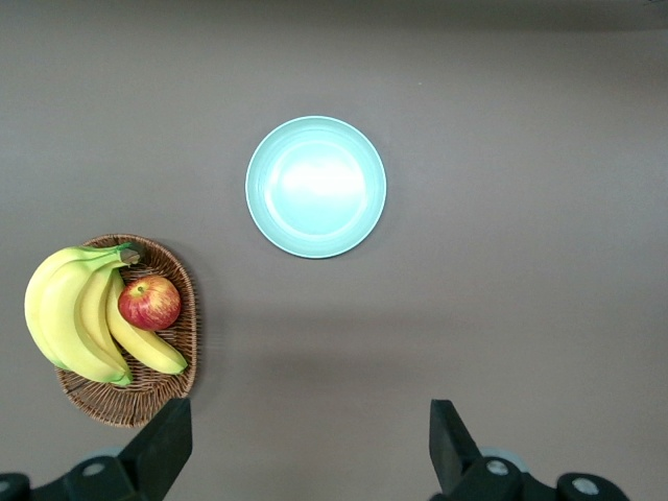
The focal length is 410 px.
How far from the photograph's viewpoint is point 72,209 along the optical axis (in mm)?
591

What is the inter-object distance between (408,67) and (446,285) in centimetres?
32.2

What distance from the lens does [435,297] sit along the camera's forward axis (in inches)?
23.64

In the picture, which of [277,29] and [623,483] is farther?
[623,483]

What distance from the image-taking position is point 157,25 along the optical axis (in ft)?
1.89

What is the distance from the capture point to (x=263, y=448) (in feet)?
2.02

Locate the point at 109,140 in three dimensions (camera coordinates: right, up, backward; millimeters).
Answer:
(-333, 167, -585)

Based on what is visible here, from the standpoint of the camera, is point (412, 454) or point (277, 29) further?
point (412, 454)

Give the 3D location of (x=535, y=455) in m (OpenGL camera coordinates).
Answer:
(0.305, -0.308, -0.615)

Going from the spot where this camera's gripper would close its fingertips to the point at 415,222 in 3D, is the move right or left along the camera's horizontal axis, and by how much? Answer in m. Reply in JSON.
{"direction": "right", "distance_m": 0.126}

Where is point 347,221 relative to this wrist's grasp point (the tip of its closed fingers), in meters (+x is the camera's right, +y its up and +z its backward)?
(0.024, 0.110, -0.419)

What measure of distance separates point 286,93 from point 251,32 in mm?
100

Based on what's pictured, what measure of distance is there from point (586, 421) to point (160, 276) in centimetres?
67.8

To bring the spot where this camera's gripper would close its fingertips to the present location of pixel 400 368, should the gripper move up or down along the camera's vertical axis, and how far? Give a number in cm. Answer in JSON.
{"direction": "down", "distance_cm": 10.9}

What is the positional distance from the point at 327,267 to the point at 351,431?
25.3 cm

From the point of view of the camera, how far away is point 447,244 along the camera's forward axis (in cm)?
59.6

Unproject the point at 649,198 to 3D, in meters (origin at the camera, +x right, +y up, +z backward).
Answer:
(0.462, 0.083, -0.593)

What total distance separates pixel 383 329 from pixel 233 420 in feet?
0.88

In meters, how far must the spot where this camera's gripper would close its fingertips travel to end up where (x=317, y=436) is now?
0.50

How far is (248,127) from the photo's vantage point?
58.5 centimetres

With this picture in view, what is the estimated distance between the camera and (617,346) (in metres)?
0.61

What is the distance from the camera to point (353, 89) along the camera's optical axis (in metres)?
0.58

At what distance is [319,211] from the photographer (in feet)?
1.92

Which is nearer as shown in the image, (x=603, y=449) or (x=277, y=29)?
(x=277, y=29)

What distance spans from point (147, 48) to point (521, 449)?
0.81m
